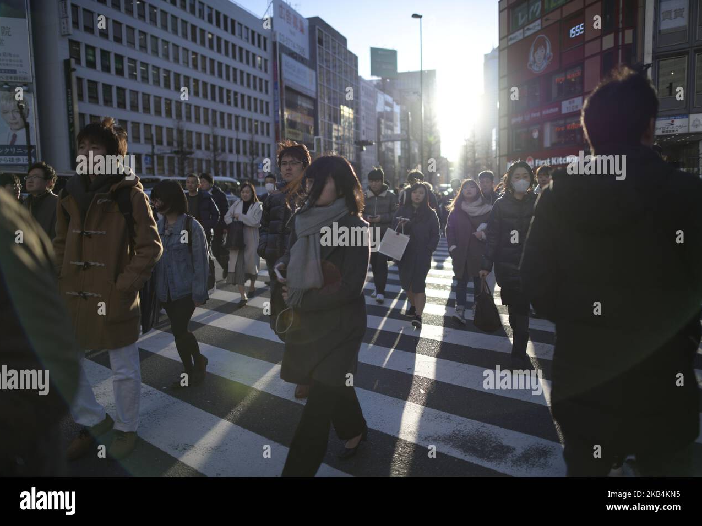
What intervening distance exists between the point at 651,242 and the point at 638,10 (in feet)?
111

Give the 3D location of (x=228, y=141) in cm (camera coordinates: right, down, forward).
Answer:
(-1679, -1667, 7060)

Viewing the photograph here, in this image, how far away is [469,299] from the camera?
8.97 m

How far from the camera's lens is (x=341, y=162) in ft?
9.72

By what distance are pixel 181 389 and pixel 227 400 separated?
590 millimetres

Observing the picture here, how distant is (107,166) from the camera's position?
3409 millimetres

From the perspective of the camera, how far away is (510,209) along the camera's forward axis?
551 centimetres

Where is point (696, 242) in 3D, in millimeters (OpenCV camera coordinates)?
(1219, -73, 1824)

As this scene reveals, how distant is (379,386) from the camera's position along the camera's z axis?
492cm

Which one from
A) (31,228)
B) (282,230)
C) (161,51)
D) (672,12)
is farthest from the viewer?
(161,51)

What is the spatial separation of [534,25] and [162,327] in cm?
3909

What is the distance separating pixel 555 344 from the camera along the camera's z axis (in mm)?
2109

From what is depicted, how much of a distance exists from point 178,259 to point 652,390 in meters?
4.02

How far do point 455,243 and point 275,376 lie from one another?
3.42 m

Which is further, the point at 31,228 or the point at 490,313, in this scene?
the point at 490,313

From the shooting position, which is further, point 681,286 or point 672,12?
point 672,12

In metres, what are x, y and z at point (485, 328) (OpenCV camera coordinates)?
(1.46, 0.71, 5.61)

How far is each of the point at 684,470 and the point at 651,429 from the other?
0.21 m

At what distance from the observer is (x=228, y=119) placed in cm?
7078

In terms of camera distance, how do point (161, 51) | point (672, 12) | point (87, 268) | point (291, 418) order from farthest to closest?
point (161, 51) > point (672, 12) > point (291, 418) > point (87, 268)

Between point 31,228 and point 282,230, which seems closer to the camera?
point 31,228

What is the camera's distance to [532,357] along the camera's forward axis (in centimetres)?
564

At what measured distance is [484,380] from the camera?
16.4ft
